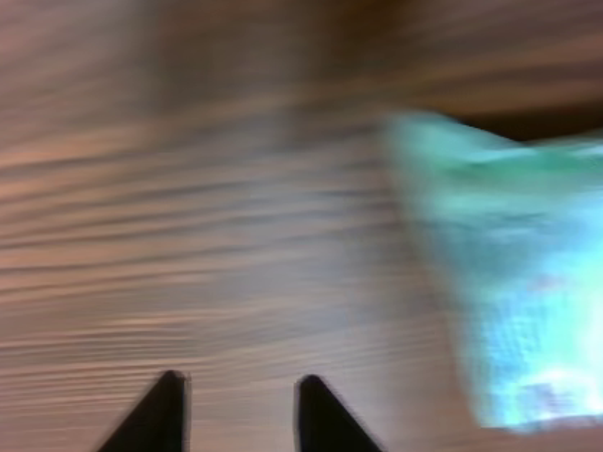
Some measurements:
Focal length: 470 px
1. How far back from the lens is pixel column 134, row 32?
0.098 m
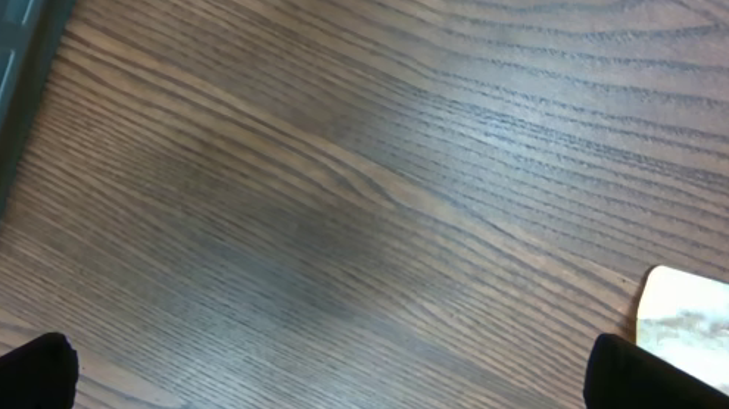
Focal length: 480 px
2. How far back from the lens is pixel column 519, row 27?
0.225 m
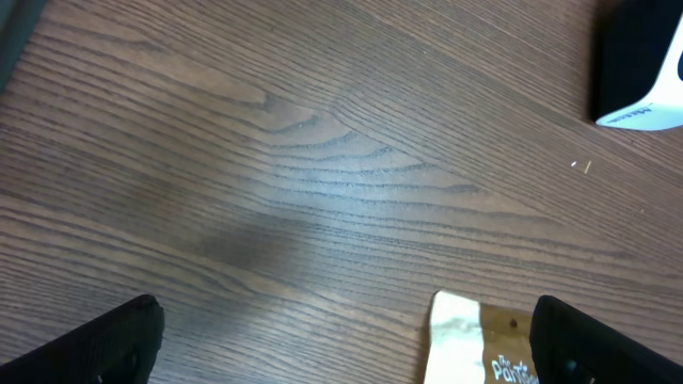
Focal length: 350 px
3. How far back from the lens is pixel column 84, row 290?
0.221 m
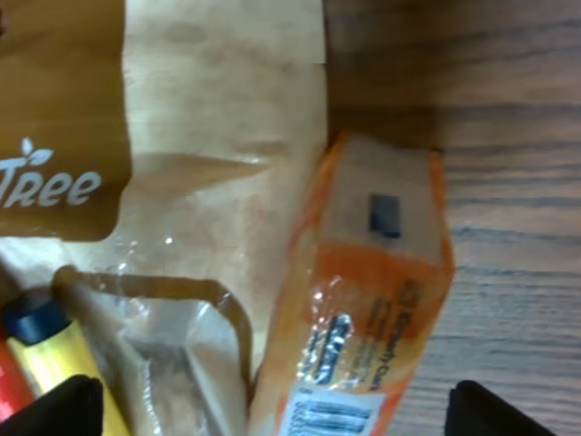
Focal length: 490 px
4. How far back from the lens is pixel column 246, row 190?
0.110 m
